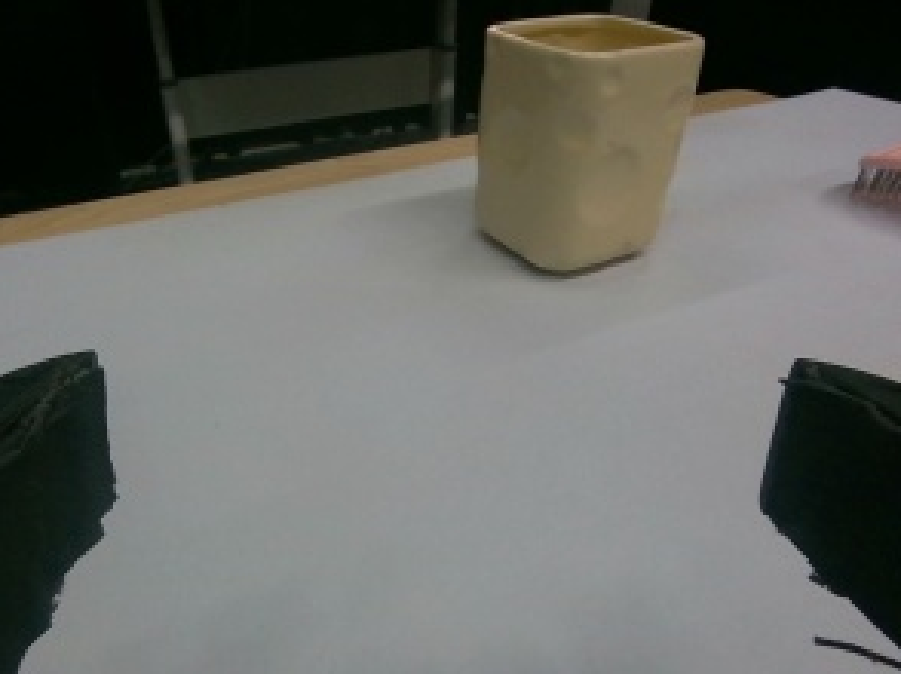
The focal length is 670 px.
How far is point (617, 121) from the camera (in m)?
0.30
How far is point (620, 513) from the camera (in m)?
0.22
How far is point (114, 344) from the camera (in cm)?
30.7
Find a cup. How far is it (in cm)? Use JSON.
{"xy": [586, 136], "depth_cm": 30.2}
